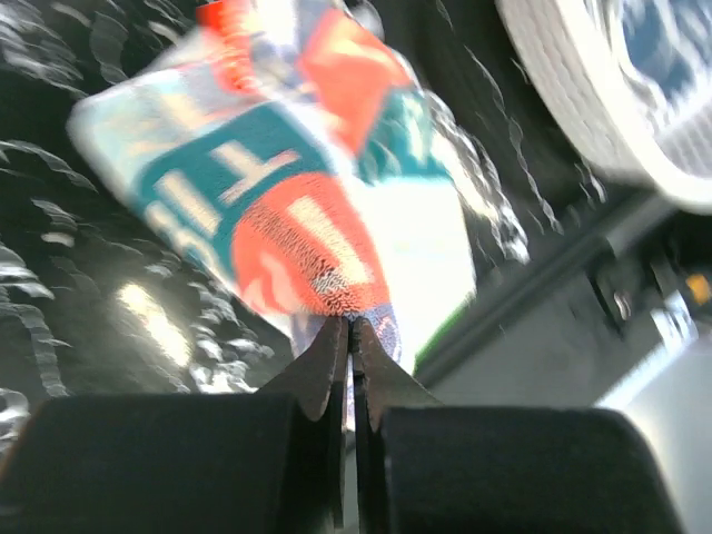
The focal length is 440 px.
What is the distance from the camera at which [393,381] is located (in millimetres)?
88

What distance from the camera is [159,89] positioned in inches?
7.90

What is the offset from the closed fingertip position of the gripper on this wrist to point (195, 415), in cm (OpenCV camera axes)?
(-1.1, -0.8, -11.6)

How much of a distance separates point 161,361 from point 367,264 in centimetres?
19.2

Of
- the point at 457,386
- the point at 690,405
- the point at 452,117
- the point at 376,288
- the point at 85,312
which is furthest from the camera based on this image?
the point at 690,405

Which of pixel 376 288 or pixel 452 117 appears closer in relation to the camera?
pixel 376 288

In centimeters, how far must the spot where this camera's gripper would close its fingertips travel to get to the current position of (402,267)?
14.3

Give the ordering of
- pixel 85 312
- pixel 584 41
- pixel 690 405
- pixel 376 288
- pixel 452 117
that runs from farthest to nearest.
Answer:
1. pixel 690 405
2. pixel 452 117
3. pixel 85 312
4. pixel 584 41
5. pixel 376 288

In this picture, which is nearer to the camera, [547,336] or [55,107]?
[55,107]

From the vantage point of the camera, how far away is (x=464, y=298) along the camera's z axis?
1.049 feet

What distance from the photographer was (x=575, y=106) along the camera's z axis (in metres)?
0.278

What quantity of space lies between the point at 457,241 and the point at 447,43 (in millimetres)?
136

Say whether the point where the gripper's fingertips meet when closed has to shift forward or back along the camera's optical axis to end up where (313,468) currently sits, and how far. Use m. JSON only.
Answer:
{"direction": "back", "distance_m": 0.097}

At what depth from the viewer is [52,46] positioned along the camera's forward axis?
23.6cm

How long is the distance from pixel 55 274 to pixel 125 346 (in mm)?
58

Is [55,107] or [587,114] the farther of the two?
[587,114]

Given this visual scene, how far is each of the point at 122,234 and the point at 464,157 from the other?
0.231 metres

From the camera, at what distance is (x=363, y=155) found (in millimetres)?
239

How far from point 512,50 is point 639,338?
0.872 feet

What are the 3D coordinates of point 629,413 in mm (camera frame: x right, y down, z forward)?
(247, 129, 390)

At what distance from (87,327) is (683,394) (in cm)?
50.1

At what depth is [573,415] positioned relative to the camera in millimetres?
34

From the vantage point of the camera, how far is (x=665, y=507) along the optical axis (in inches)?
1.18

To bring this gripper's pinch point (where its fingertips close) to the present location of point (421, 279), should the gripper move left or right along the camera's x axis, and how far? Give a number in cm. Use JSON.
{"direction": "right", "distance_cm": 4.5}

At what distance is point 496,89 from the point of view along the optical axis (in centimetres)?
30.9

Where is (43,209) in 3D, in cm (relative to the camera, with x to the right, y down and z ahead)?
(-18.0, -3.5, 24.6)

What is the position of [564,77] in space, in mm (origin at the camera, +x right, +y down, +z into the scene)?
(127, -119, 264)
